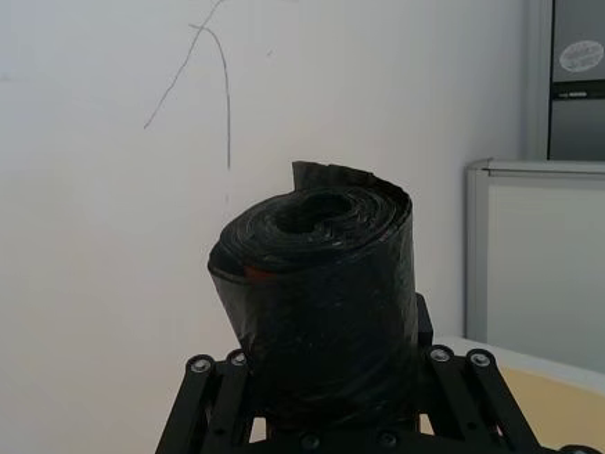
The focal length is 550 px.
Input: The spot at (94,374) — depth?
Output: Somewhere near 357 millimetres.
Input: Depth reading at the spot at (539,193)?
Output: It's about 740 millimetres away.
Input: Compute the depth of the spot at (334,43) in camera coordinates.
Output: 477 millimetres from the camera.
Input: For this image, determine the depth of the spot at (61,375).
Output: Roughly 339 millimetres from the viewpoint.
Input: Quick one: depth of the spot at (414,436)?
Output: About 118 millimetres.
